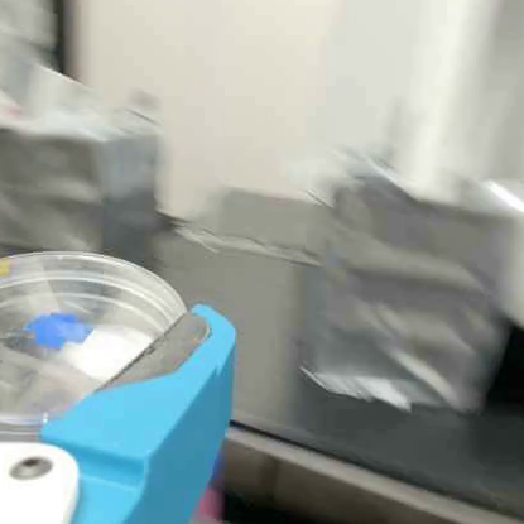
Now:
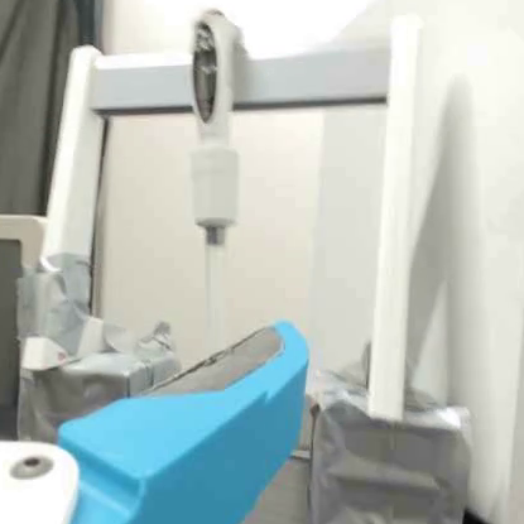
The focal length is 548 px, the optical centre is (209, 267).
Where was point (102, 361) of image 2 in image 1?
[68, 123]
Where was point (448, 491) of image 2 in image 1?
[489, 289]
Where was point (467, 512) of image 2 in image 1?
[498, 316]
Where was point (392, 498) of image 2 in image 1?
[417, 294]
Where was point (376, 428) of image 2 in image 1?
[413, 211]
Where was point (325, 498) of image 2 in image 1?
[335, 291]
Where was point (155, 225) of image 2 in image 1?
[147, 4]
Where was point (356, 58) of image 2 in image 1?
out of view
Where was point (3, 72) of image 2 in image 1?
out of view
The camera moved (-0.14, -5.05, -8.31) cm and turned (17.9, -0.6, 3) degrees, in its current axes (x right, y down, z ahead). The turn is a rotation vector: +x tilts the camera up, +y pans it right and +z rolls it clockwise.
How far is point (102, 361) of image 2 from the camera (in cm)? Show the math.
Match in image 1: (68, 123)
Lens distortion: small
Without the rotation = (68, 123) rotated by (-17.9, 0.6, -3) degrees = (76, 305)
Shift in y = 305 - 361 = -56 px
Pixels from centre = 305 - 267 = 38 px
Depth = (focal length * move down - pixels from centre * move ahead) / shift = (548 * (-5.05) - 38 * (-8.31)) / (-56) = (-2767.4 - (-315.78)) / (-56) = -2451.62 / (-56) = 43.8 cm
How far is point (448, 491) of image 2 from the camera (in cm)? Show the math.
Match in image 1: (489, 289)
Lens distortion: small
Without the rotation = (489, 289) rotated by (-17.9, 0.6, -3) degrees = (519, 453)
Shift in x = 519 - 448 = 71 px
Pixels from centre = 519 - 209 = 310 px
Depth = (focal length * move right - pixels from centre * move ahead) / shift = (548 * (-0.14) - 310 * (-8.31)) / 71 = (-76.72 - (-2576.1)) / 71 = 2499.38 / 71 = 35.2 cm
